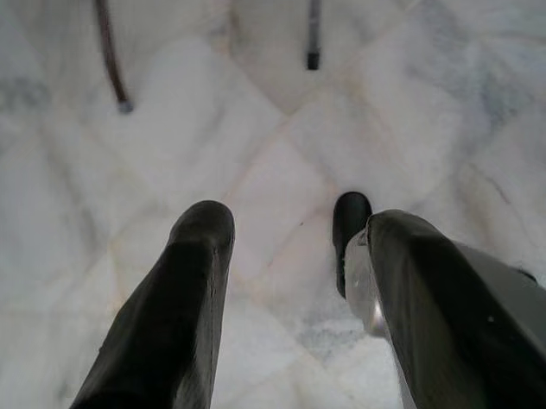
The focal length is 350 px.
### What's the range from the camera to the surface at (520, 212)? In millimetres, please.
approximately 601mm

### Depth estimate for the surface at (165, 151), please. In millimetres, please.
approximately 676mm

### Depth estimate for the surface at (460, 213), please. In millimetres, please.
approximately 612mm

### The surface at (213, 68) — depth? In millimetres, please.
approximately 662mm

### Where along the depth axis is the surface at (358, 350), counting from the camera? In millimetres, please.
approximately 631mm

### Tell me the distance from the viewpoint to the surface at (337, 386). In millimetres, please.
approximately 638mm

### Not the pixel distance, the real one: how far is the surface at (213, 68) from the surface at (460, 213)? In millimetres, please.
approximately 524mm

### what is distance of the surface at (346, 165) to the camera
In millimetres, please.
approximately 633mm

